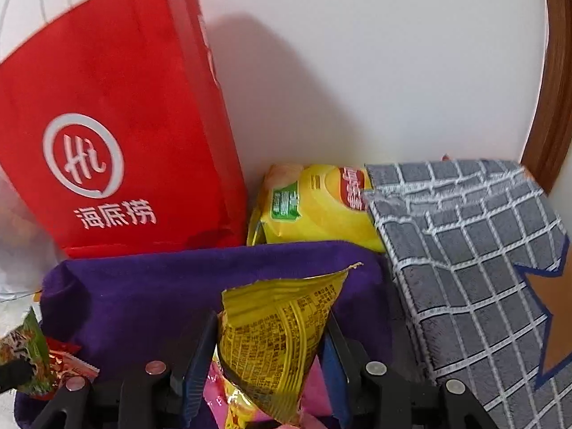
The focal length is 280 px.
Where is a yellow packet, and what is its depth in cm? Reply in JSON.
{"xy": [273, 322], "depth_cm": 9.6}
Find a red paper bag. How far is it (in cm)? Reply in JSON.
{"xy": [102, 118], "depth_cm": 15.5}
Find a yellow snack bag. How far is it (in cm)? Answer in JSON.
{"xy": [303, 203], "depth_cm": 26.6}
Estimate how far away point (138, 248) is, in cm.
25.9
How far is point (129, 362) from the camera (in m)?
0.220
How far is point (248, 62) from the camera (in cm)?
23.7
